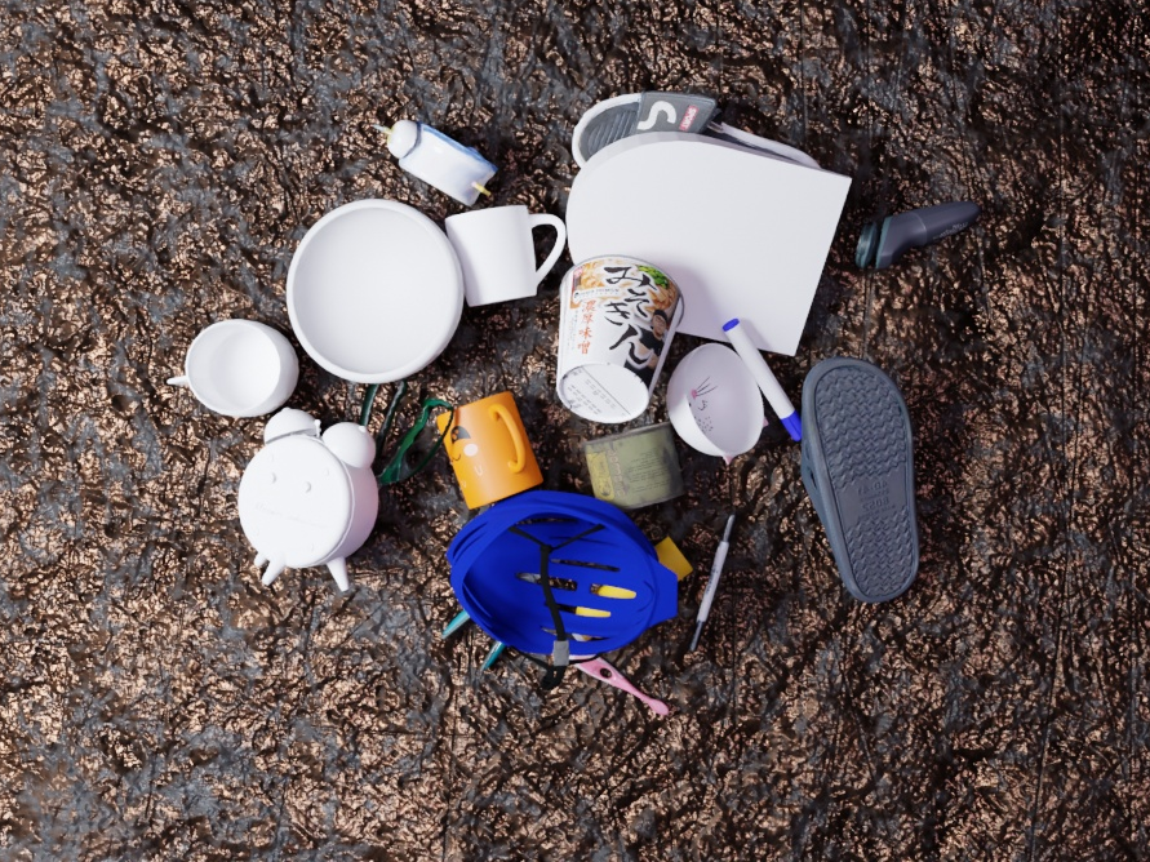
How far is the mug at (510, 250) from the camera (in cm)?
117.3
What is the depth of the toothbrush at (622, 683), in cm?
121.1
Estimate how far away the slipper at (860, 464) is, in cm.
121.3
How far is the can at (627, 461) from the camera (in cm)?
117.7
